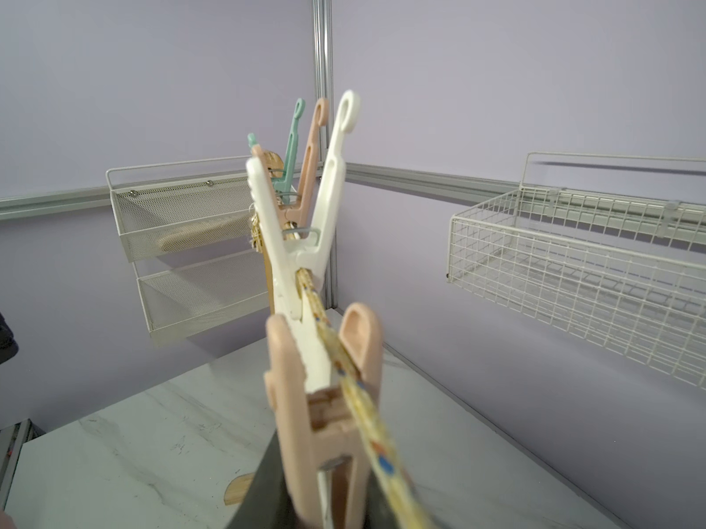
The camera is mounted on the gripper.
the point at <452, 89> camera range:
49 cm
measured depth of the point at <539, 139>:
42 cm
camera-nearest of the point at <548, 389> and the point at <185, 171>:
the point at <548, 389>
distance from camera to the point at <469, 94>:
47 cm
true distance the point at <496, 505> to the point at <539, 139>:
48 cm
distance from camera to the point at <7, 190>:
43 cm
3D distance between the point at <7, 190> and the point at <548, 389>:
92 cm
